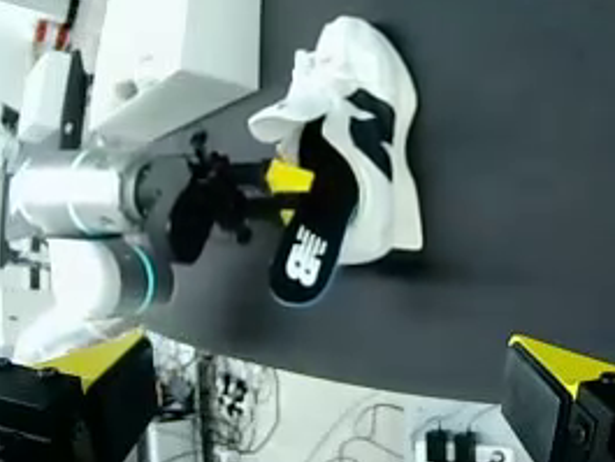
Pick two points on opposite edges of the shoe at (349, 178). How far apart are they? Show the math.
Actual span ≈ 24.1 cm
Opposite edges: (315, 45), (371, 261)
Span in the image = √((371 - 315)² + (261 - 45)²) = 223 px
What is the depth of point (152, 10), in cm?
87.7
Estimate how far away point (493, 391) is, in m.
0.42
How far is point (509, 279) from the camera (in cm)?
43.0
